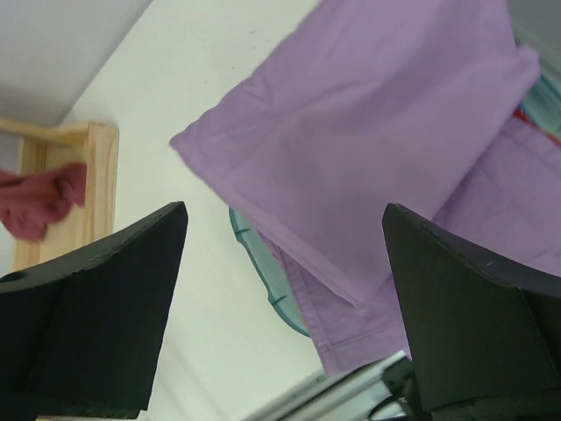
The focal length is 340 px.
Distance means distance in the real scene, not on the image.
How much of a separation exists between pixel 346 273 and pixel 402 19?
0.220 m

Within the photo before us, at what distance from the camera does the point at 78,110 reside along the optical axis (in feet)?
2.371

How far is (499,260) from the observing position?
0.093m

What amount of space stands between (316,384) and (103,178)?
51.9 centimetres

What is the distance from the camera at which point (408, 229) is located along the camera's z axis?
12.4 centimetres

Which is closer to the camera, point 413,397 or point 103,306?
point 103,306

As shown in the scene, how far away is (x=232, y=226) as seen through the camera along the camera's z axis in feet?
1.783

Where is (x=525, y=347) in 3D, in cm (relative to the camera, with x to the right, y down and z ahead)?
(4.8, 2.7, 6.7)

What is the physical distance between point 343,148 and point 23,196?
554mm

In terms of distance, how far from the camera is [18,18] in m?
0.541

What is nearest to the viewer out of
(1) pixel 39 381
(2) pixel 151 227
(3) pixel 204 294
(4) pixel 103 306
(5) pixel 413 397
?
(1) pixel 39 381

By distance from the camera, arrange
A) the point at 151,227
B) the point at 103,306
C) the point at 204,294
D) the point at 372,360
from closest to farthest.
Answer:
the point at 103,306 < the point at 151,227 < the point at 372,360 < the point at 204,294

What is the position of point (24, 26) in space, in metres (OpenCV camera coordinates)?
(-0.422, -0.302, 0.553)

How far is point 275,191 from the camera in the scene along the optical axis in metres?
0.313

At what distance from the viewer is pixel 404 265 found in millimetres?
129

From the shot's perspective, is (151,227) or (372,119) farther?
(372,119)

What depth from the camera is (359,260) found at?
0.974ft

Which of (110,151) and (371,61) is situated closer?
(371,61)

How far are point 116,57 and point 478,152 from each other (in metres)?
0.689

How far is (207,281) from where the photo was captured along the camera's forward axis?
1.847ft

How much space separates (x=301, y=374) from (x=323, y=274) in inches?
10.19

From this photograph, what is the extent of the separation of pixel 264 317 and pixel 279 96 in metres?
0.335

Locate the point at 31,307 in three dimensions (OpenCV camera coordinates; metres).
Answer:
(-0.048, 0.018, 0.064)
